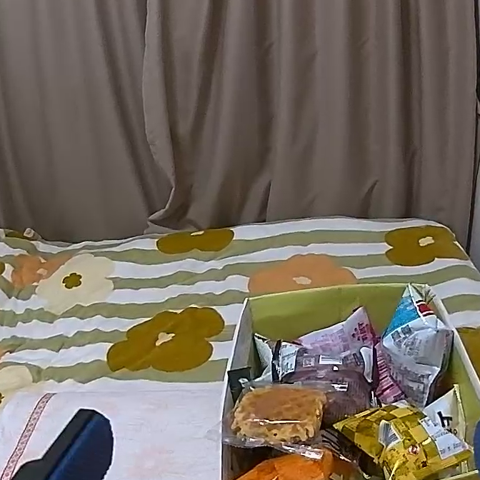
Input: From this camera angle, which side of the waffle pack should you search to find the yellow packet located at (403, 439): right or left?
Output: Right
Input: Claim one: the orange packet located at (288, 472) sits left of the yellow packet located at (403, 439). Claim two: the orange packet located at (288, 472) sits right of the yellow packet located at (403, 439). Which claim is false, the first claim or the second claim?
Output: The second claim
